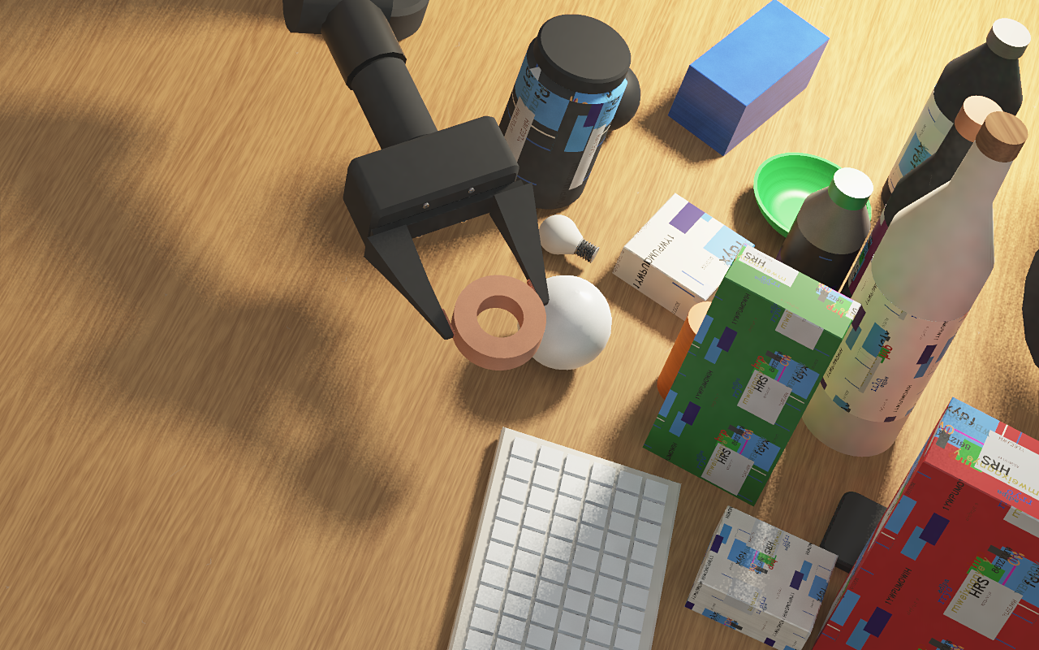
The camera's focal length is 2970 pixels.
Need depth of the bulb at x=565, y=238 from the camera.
Roughly 2.17 meters
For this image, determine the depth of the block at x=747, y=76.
Roughly 2.29 meters
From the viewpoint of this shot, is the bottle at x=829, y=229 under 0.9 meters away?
No
